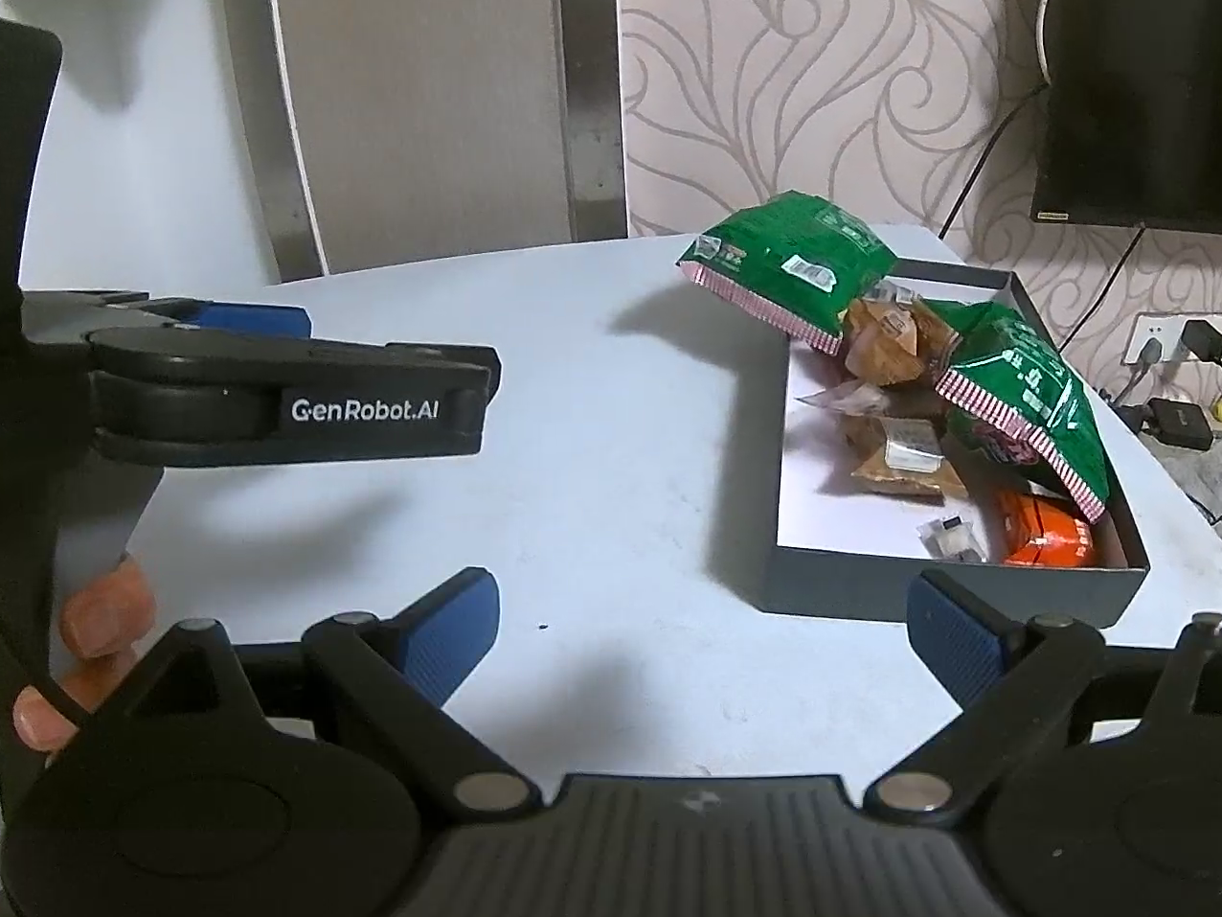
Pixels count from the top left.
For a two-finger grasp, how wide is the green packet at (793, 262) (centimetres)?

9.0 centimetres

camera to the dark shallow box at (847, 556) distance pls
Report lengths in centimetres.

27.5 centimetres

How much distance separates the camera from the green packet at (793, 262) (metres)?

0.398 metres

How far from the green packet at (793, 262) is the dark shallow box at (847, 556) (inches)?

7.4 inches

